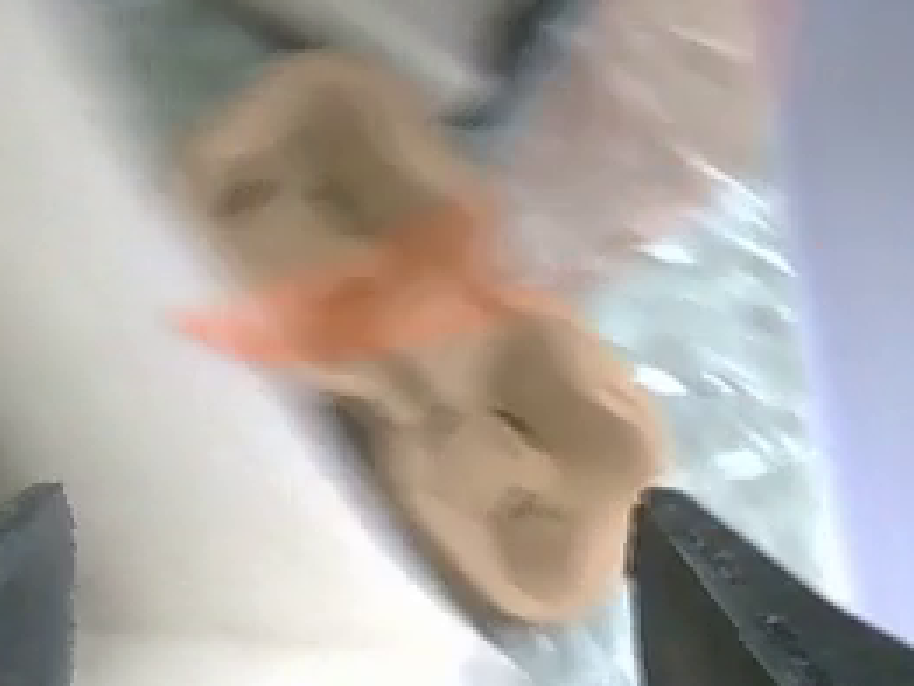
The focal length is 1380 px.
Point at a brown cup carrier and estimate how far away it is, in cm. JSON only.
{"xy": [509, 428], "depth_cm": 52.3}
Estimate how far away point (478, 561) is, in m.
0.463
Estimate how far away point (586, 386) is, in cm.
50.7
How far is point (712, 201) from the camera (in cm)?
63.2
